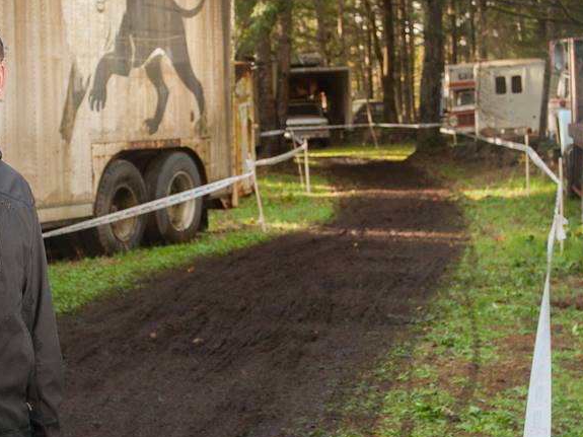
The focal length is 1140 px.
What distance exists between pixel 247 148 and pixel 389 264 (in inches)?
247

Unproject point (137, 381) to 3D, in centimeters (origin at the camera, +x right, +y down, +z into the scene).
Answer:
(-98, 103, 726)

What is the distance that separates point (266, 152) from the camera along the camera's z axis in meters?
30.7

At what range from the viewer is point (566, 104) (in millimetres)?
15579

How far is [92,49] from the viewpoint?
38.7 feet

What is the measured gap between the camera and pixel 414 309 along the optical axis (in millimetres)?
9426

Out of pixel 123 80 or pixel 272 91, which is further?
pixel 272 91

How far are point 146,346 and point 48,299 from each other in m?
5.47

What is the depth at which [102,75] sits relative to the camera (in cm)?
1196

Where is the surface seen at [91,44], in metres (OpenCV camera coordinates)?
(-2.07, -1.81, 11.77)

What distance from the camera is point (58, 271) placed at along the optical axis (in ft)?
37.8

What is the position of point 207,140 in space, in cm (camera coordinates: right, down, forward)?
(-106, -98, 1431)

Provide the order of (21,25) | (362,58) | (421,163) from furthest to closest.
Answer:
(362,58)
(421,163)
(21,25)

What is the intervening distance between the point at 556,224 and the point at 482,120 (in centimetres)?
1853

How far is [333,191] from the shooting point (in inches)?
851

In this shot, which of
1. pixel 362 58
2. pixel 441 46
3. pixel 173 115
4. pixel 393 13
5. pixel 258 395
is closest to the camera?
pixel 258 395

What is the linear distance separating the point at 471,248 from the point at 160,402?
22.3 feet

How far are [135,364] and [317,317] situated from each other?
193cm

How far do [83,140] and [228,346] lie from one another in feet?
13.8

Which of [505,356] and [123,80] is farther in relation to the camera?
[123,80]

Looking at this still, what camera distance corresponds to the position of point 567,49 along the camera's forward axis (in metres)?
15.1

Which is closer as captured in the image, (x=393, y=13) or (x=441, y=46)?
(x=441, y=46)

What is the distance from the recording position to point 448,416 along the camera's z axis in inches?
249
